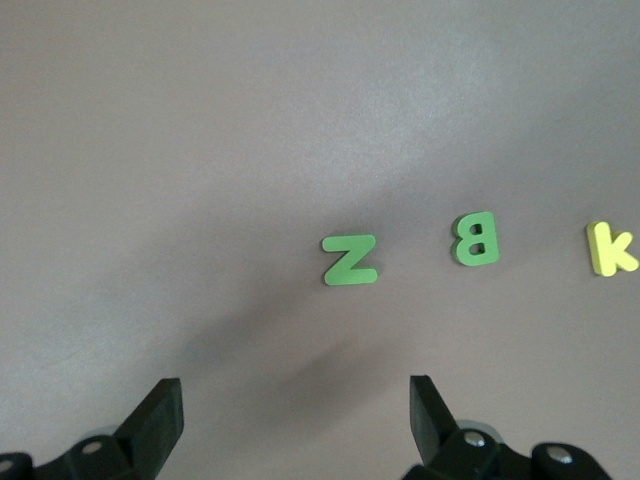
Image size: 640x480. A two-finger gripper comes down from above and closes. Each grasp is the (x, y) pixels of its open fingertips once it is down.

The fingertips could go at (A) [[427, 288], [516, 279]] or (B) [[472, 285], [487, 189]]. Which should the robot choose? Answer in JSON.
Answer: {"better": "B", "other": "misses"}

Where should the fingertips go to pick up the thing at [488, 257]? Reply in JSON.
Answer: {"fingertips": [[434, 240], [510, 235]]}

